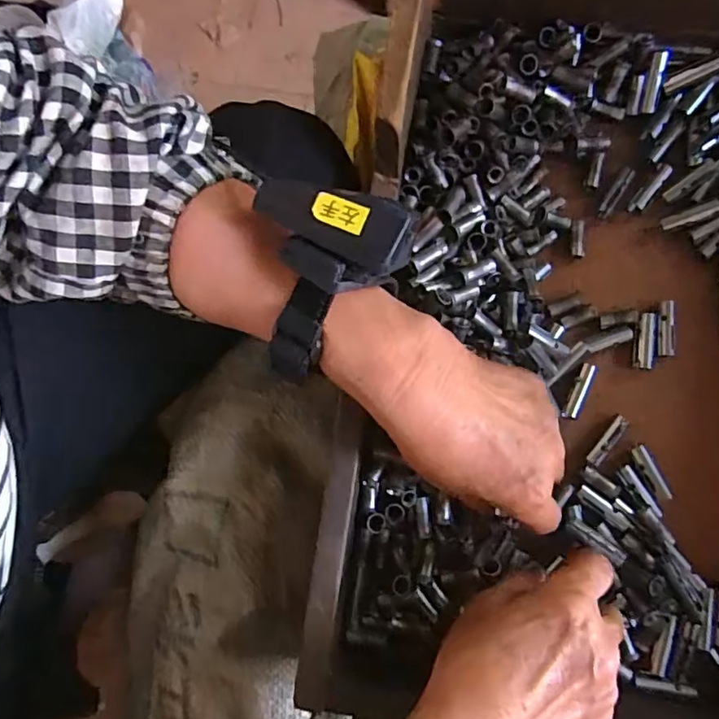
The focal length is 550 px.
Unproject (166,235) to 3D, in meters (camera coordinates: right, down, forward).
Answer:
(-0.092, -0.060, 0.274)

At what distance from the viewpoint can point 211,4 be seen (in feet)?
3.310

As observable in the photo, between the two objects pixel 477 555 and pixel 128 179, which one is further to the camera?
pixel 477 555

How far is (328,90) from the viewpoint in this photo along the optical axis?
45.4cm

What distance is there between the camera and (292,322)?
26.5cm

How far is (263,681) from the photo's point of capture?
1.118ft

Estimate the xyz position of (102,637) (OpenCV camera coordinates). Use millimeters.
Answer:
(-338, 369, 757)

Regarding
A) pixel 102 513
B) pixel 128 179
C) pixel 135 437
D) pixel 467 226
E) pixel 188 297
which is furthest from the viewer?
pixel 102 513

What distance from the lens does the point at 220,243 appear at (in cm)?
27.3

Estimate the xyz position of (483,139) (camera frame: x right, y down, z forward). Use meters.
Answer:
(0.079, -0.139, 0.342)

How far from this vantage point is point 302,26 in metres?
0.938

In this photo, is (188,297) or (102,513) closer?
(188,297)

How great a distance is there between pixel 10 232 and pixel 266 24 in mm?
838

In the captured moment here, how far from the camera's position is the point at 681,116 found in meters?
0.355

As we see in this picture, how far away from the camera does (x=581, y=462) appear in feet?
1.112

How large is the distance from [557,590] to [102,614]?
702mm

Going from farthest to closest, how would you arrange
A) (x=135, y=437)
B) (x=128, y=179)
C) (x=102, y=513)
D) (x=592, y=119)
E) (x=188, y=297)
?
(x=102, y=513) → (x=135, y=437) → (x=592, y=119) → (x=188, y=297) → (x=128, y=179)

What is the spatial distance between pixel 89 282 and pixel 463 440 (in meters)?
0.197

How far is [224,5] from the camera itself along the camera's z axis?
0.997 meters

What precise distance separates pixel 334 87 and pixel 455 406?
31.6 cm

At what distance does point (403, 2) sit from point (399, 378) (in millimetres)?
213

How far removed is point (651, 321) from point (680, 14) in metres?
0.197

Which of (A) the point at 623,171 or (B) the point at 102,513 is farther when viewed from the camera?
(B) the point at 102,513
